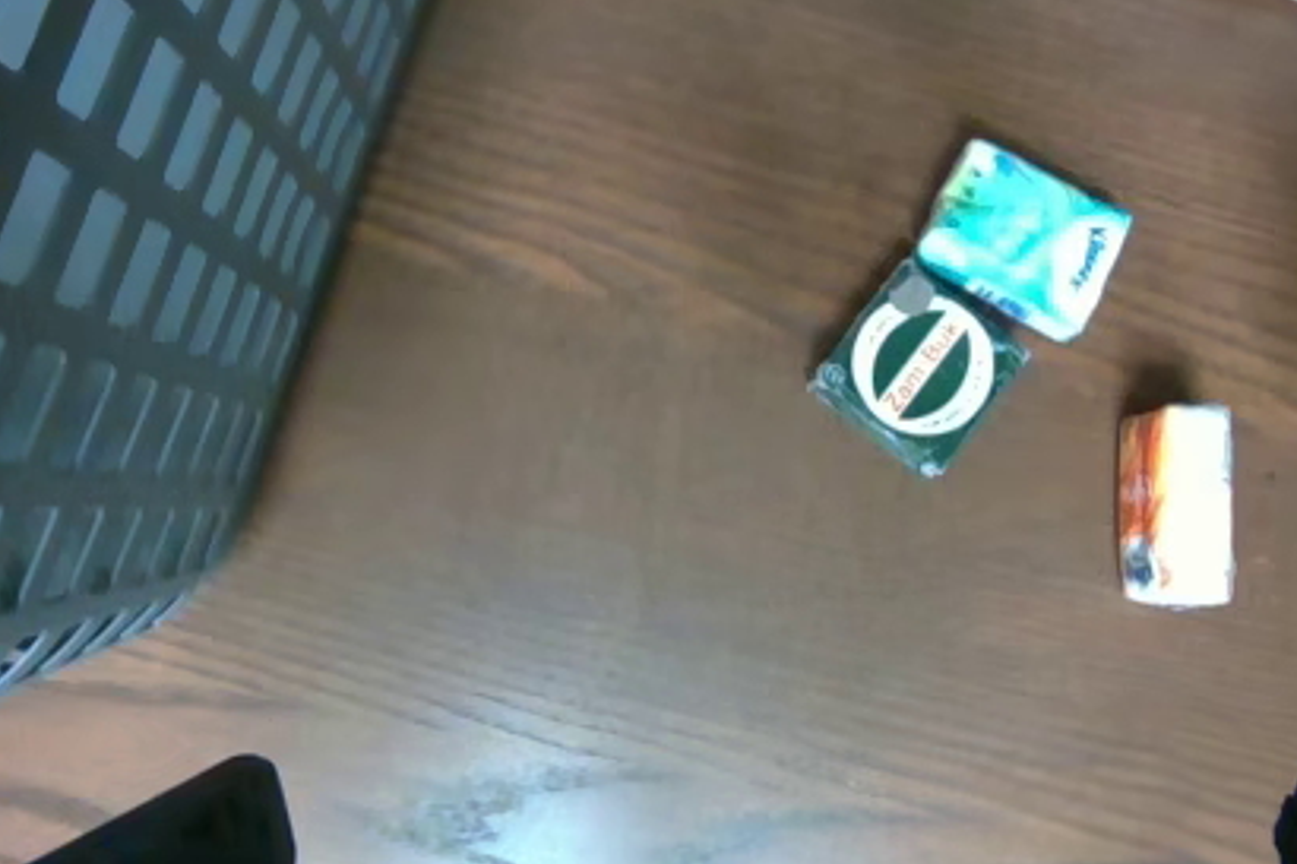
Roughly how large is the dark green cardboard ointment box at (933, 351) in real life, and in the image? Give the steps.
Actual span ≈ 6.6 cm
Edge pixels: (871, 433), (973, 300)
Apparent span = √((973 - 871)² + (433 - 300)²) = 168 px
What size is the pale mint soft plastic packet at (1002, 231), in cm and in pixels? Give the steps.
Actual span ≈ 7.2 cm
Edge pixels: (941, 199), (1104, 284)
Apparent span = √((1104 - 941)² + (284 - 199)²) = 184 px
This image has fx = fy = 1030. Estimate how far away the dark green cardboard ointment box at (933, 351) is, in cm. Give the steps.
Distance = focal length × actual span / apparent span = 1030 × 6.6 / 168 = 40.5 cm
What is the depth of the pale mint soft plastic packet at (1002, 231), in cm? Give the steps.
Distance = focal length × actual span / apparent span = 1030 × 7.2 / 184 = 40.3 cm
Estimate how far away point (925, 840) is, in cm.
41.2
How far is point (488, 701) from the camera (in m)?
0.40
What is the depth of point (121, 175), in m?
0.22
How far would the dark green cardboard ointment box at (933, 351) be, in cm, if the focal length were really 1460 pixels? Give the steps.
Distance = focal length × actual span / apparent span = 1460 × 6.6 / 168 = 57.4 cm
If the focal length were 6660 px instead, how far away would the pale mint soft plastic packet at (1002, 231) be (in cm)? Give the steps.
Distance = focal length × actual span / apparent span = 6660 × 7.2 / 184 = 260.6 cm
